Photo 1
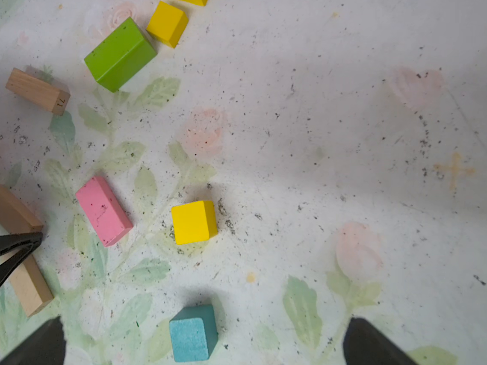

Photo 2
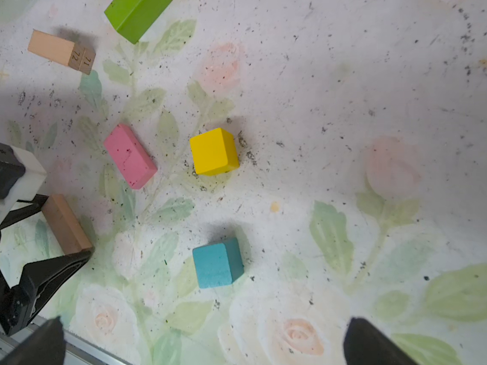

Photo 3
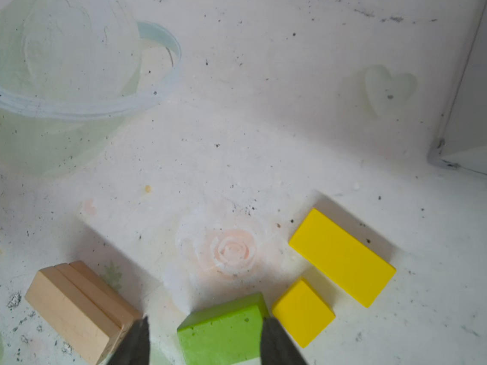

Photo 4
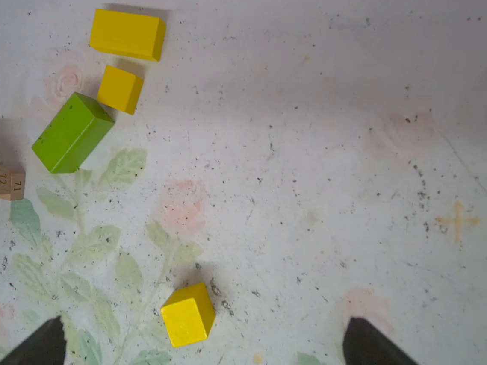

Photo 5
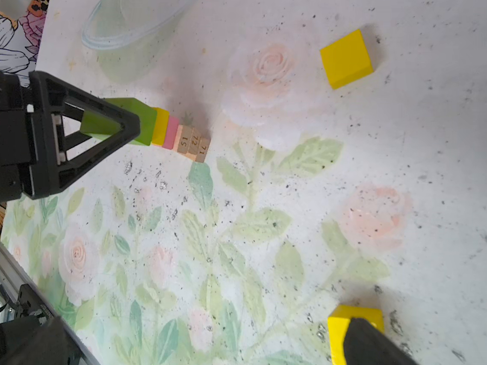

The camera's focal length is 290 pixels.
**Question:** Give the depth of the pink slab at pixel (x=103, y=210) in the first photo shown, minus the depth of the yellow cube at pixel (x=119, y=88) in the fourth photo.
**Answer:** 1.4 inches

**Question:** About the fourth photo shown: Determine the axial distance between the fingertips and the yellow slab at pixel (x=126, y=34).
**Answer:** 7.8 inches

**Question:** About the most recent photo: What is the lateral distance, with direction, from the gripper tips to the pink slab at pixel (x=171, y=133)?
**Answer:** Left by 1.1 inches

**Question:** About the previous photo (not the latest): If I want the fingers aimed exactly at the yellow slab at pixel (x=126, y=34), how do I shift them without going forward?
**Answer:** Left by 2.5 inches, up by 3.0 inches

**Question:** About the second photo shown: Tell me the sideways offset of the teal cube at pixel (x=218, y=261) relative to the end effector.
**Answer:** Right by 0.5 inches

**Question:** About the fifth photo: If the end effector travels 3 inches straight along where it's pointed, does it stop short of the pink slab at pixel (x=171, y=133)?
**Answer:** Yes

